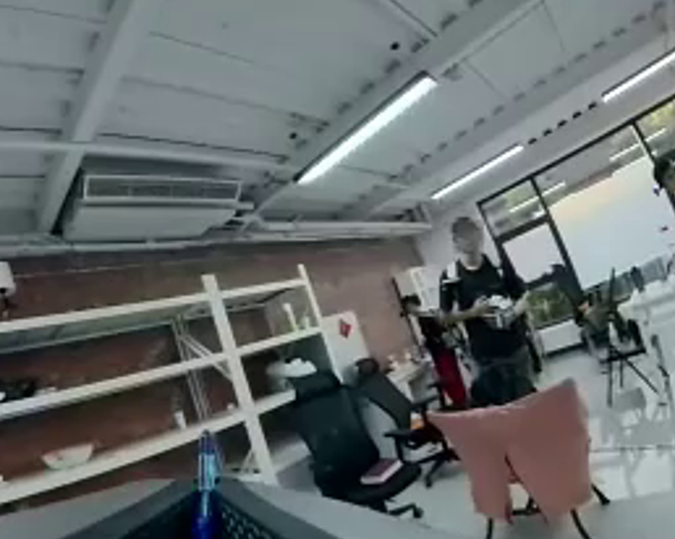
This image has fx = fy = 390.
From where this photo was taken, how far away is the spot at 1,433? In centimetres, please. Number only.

167

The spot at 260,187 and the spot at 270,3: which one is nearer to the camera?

spot at 270,3

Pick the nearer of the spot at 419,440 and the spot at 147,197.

spot at 147,197

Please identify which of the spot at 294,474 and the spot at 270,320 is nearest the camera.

spot at 294,474

